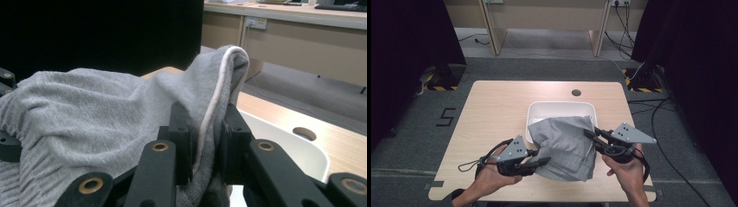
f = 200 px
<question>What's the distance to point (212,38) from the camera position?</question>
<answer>1850mm</answer>
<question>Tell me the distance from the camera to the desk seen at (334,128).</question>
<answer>485mm</answer>
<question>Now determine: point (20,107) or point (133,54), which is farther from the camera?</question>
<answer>point (133,54)</answer>
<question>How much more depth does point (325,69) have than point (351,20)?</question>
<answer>189mm</answer>
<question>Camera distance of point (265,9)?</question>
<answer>1458mm</answer>
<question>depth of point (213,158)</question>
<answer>91mm</answer>
